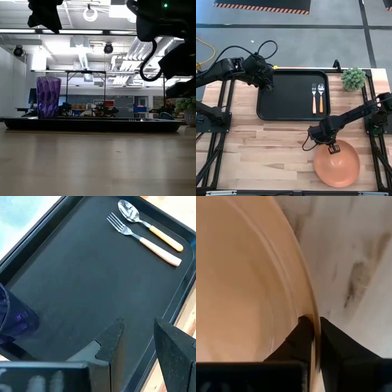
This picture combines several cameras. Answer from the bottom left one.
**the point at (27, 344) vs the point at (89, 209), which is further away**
point at (89, 209)

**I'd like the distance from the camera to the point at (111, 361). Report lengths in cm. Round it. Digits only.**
6

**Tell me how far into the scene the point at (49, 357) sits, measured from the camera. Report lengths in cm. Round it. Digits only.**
36

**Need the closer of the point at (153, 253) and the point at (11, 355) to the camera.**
point at (11, 355)

